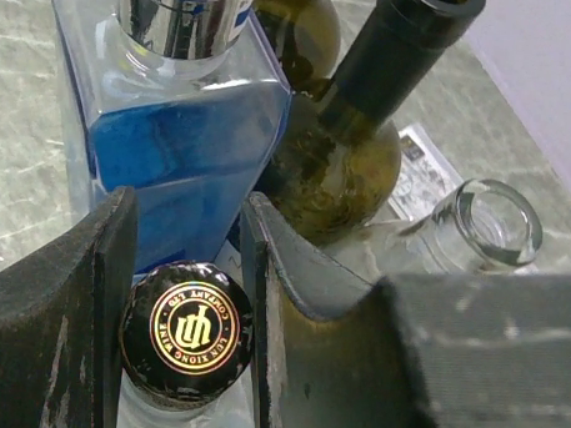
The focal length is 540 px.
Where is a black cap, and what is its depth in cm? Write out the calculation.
Pixel: (186, 342)
Edges: (186, 261), (186, 408)
Apparent span = 408 − 261 = 147 px
True span ≈ 2.9 cm
Distance = focal length × true span ÷ apparent span = 540 × 2.9 ÷ 147 = 10.7 cm
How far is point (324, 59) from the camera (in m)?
0.275
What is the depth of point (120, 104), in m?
0.140
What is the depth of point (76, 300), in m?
0.084
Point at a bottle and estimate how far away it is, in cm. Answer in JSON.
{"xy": [175, 86], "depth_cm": 14.3}
